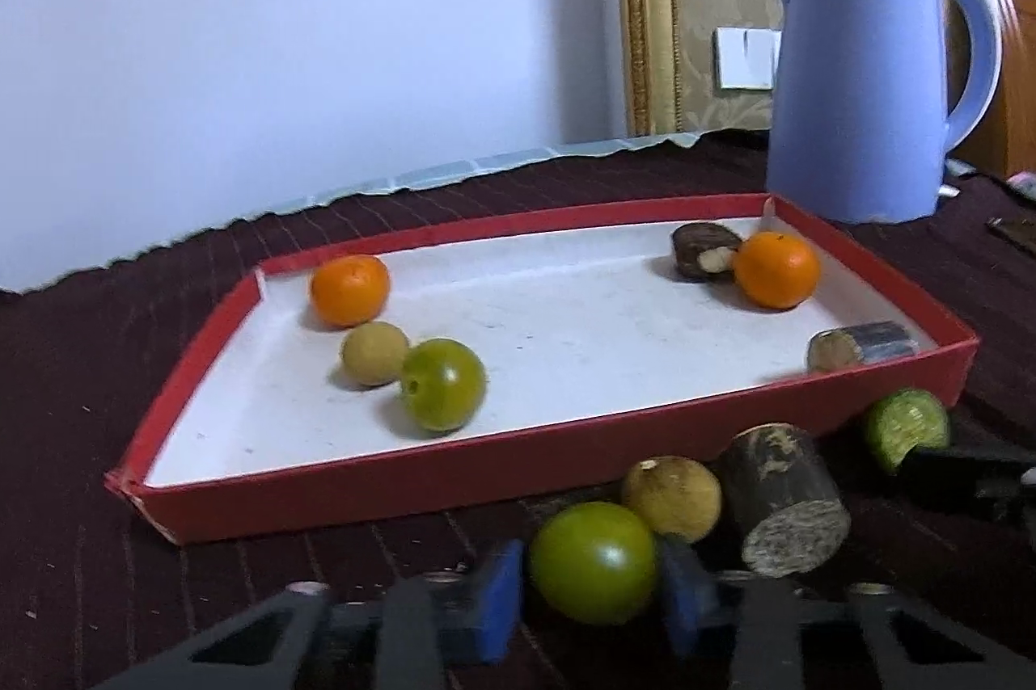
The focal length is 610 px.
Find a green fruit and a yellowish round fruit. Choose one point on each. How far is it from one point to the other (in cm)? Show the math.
Green fruit: pixel (592, 560), depth ≈ 13.4 cm
Yellowish round fruit: pixel (673, 494), depth ≈ 16.8 cm
Gap in the image plane ≈ 2.5 cm
Depth gap = 16.8 - 13.4 = 3.4 cm
Total distance = √(gap in the image plane² + depth gap²) = √(2.5² + 3.4²) = 4.2 cm
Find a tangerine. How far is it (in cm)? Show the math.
Position in the image: (776, 268)
Edges: (747, 239), (806, 298)
Span in pixels = √((806 - 747)² + (298 - 239)²) = 83 px
Real span ≈ 4.1 cm
Depth = focal length × real span / span in pixels = 610 × 4.1 / 83 = 30.1 cm
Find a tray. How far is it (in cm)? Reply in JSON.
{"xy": [615, 363], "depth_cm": 25.9}
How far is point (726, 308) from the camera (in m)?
0.295
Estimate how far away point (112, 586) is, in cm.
16.2
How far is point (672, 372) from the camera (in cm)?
25.1
